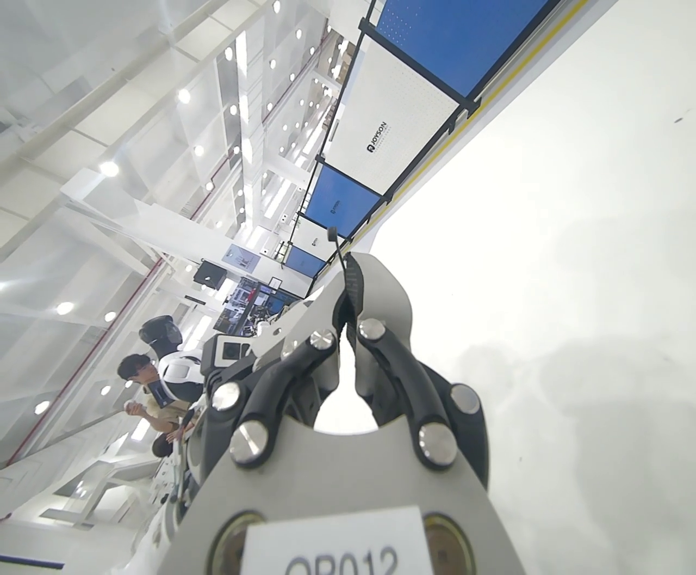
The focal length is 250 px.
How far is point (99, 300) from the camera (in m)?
4.465
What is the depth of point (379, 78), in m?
2.107
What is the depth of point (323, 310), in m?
0.105
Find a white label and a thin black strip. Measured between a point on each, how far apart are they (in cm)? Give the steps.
White label: pixel (385, 542), depth: about 4.6 cm
Thin black strip: pixel (366, 26), depth: about 184.1 cm
Offset in the image plane: about 191.6 cm
Depth offset = 184.1 - 4.6 = 179.5 cm
Distance = sqrt(offset in the image plane^2 + depth offset^2) = sqrt(191.6^2 + 179.5^2) = 262.5 cm
